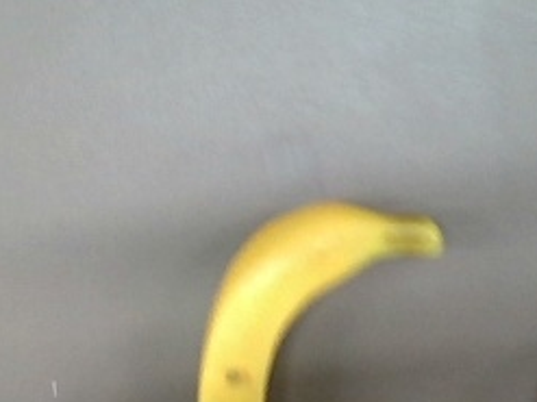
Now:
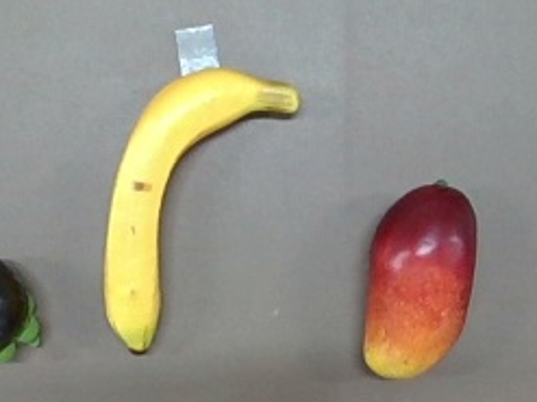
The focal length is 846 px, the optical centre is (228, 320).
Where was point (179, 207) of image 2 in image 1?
[290, 375]
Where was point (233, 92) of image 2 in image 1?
[350, 237]
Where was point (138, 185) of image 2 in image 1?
[232, 374]
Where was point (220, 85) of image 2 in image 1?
[331, 230]
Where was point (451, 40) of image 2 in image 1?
out of view
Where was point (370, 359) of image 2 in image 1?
out of view
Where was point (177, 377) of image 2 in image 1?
out of view
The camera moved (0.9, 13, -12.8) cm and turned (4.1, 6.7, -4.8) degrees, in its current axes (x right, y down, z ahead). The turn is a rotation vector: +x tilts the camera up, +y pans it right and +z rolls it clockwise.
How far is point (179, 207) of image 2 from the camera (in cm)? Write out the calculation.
Same point in image 1: (290, 375)
Lens distortion: small
Without the rotation = (290, 375) rotated by (-4.1, -6.7, 4.8) degrees = (184, 437)
Disparity in y = 437 - 207 = 230 px
Pixels from centre = 437 - 320 = 117 px
Depth = (focal length * move down - pixels from centre * move ahead) / disparity = (846 * 13 - 117 * (-12.8)) / 230 = (10998 - (-1497.6)) / 230 = 12495.6 / 230 = 54.3 cm
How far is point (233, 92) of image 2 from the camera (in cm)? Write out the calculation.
Same point in image 1: (350, 237)
Lens distortion: small
Without the rotation = (350, 237) rotated by (-4.1, -6.7, 4.8) degrees = (254, 305)
Disparity in y = 305 - 92 = 213 px
Pixels from centre = 305 - 320 = -15 px
Depth = (focal length * move down - pixels from centre * move ahead) / disparity = (846 * 13 - (-15) * (-12.8)) / 213 = (10998 - 192) / 213 = 10806 / 213 = 50.7 cm
